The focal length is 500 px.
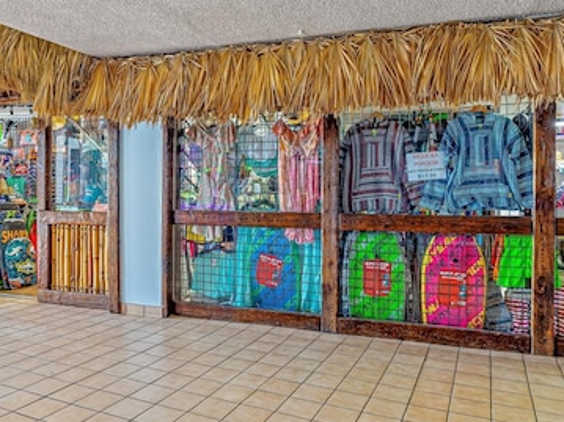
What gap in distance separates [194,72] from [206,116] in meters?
0.39

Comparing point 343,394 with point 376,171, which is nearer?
point 343,394

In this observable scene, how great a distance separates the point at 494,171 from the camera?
13.2ft

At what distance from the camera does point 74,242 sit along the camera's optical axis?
5.12 m

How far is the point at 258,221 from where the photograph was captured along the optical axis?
4533 millimetres

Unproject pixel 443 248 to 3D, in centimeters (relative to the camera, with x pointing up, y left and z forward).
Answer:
(-31, -131, 414)

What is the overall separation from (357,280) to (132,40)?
2760 mm

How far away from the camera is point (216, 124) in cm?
468

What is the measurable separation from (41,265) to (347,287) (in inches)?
129

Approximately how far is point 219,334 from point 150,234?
4.18 feet

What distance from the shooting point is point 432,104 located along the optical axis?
392 centimetres

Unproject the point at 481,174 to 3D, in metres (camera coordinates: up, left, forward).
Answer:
(0.28, -1.57, 4.05)

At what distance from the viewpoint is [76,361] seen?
3.45 m

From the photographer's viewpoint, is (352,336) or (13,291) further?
(13,291)

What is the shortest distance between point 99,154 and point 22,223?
6.07 feet

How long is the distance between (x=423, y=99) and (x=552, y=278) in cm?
163

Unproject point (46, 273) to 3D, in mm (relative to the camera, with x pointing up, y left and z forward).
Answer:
(-676, 2537, 5231)

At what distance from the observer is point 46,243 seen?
5.21m

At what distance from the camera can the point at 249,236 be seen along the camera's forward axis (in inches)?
183

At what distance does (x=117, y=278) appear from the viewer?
4.86 metres

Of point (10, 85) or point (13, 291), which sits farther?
point (13, 291)

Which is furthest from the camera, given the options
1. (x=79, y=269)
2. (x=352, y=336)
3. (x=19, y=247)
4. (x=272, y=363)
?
(x=19, y=247)

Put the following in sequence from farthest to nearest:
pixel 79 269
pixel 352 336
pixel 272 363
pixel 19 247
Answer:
pixel 19 247 → pixel 79 269 → pixel 352 336 → pixel 272 363
